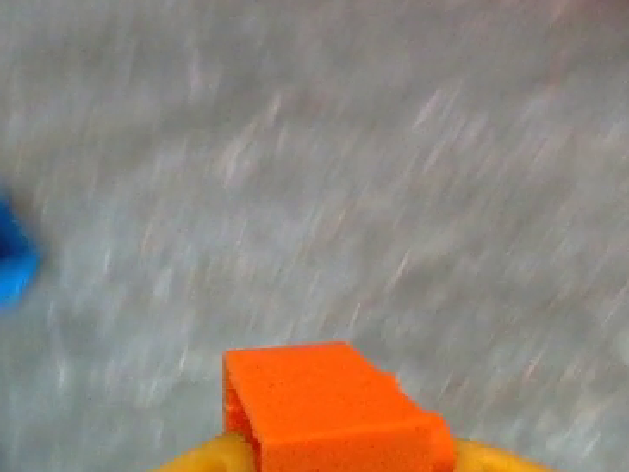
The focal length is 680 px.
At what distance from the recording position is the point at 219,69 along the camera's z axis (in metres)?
0.200

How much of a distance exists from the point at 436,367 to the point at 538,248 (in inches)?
1.66

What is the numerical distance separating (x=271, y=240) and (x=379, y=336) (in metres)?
0.041

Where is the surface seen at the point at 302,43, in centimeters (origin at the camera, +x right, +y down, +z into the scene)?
(-0.3, -5.6, 19.6)

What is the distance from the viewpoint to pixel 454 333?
18.1cm

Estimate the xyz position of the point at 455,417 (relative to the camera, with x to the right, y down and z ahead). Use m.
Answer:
(0.038, 0.049, 0.179)

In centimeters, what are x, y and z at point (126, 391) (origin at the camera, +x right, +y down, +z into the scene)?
(-5.3, 4.5, 19.7)

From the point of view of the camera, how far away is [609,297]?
174 millimetres

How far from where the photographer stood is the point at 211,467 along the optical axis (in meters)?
0.082

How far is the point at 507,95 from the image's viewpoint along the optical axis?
0.601ft

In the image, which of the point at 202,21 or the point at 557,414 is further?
the point at 202,21

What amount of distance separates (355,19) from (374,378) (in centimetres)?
13.0

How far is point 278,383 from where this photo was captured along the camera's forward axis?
0.091 meters

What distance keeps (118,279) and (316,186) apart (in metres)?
0.064

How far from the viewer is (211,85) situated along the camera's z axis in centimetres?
20.0

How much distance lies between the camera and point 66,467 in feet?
0.653

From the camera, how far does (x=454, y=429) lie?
0.179 meters

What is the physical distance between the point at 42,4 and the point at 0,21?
1.5 centimetres

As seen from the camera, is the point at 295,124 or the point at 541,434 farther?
the point at 295,124

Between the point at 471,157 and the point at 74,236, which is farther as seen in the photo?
the point at 74,236

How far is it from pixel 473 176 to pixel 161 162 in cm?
9.1
